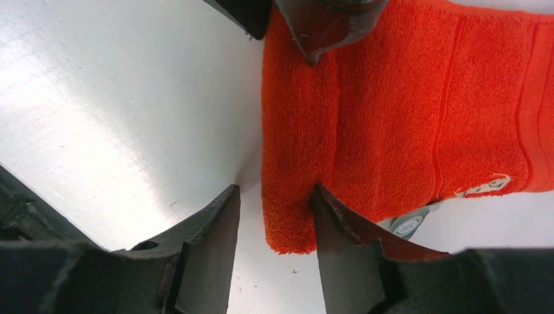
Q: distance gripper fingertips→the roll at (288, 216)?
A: Roughly 16 millimeters.
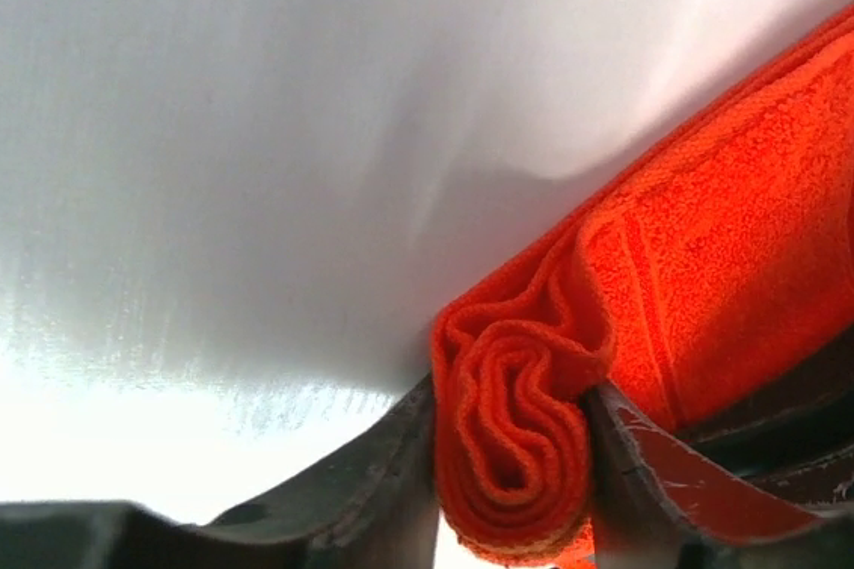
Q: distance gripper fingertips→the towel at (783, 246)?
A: Roughly 87 millimeters.
